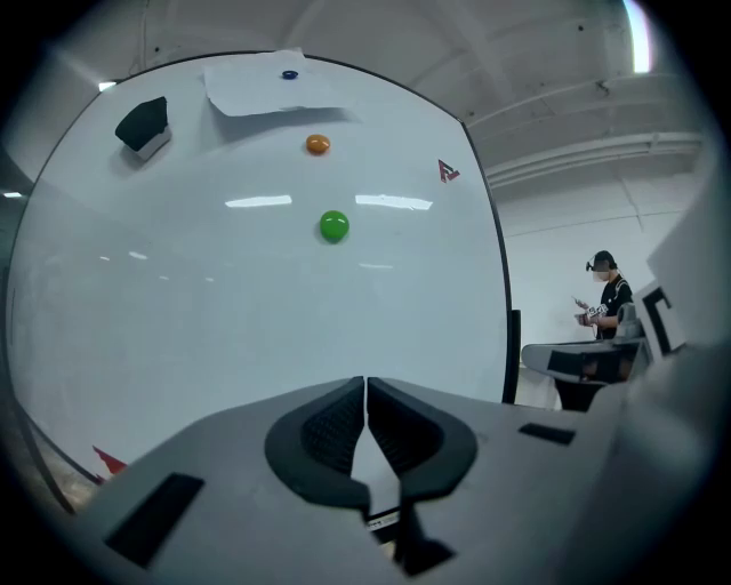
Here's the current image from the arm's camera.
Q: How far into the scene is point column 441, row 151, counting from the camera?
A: 27.7 centimeters.
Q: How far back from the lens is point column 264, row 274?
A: 14.2 centimeters.
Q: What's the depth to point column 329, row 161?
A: 18.1 centimeters.
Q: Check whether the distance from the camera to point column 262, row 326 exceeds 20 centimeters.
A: No.
